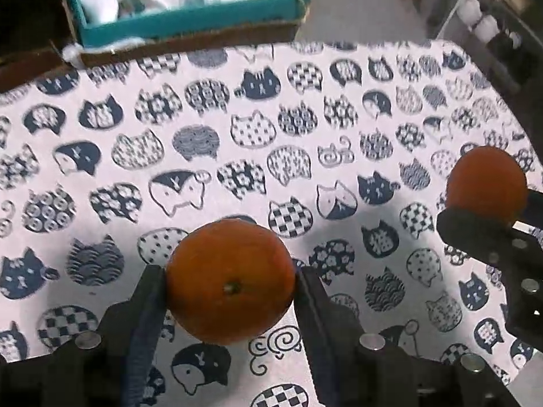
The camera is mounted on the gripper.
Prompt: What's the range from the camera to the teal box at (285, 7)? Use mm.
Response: 478 mm

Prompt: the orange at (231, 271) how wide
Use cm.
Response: 4.3 cm

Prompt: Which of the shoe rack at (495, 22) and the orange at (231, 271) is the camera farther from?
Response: the shoe rack

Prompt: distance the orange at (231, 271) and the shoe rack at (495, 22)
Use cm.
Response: 123.9 cm

